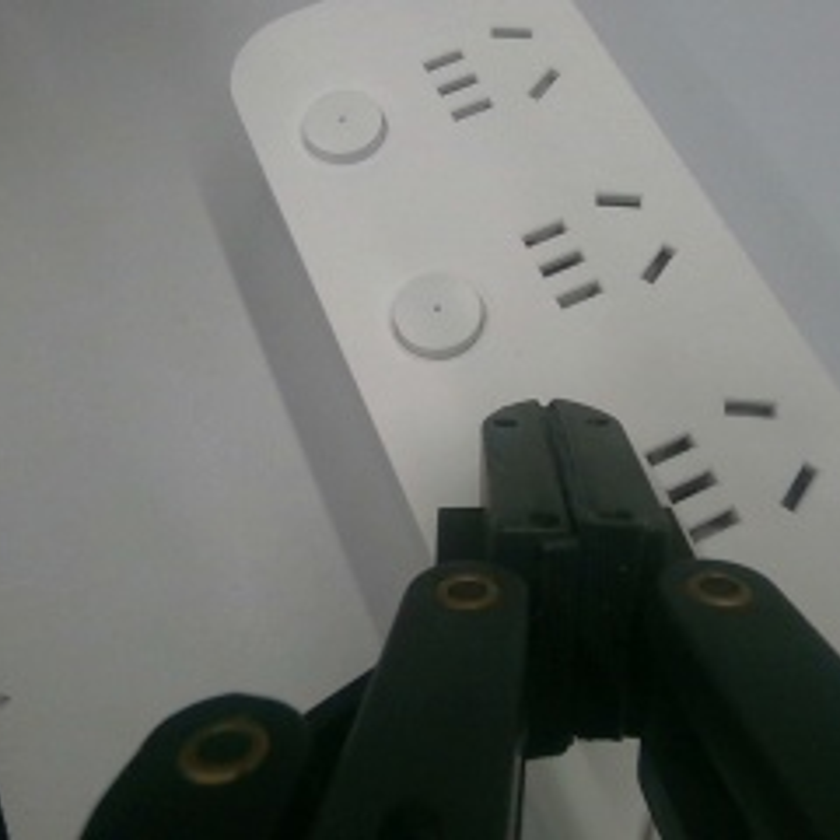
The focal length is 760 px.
If the white power strip were picked up and set down at the round button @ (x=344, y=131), it would have traveled across the image to the left.
the on-screen vertical direction for getting the round button to the white power strip is down
